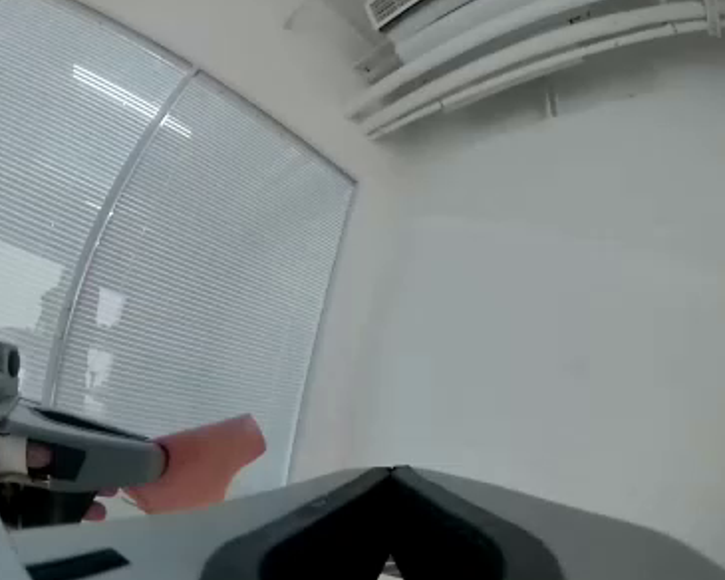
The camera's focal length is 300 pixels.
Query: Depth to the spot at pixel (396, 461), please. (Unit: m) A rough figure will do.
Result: 1.27 m
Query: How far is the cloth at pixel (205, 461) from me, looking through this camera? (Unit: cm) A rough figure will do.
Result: 18 cm
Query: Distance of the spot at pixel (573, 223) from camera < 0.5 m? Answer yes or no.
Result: no
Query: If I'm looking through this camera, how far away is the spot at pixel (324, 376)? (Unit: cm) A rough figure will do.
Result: 154 cm
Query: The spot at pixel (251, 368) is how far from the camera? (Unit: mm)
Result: 1318 mm
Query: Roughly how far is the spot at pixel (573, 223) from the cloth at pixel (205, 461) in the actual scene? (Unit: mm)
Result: 1376 mm
